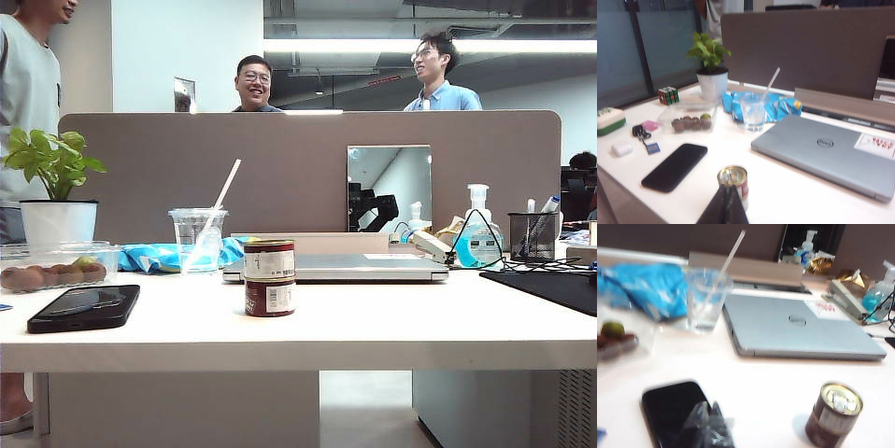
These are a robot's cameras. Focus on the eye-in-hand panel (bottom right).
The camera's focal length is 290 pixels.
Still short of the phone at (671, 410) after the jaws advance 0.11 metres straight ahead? Yep.
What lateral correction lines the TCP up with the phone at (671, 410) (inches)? 3.0 inches to the left, approximately.
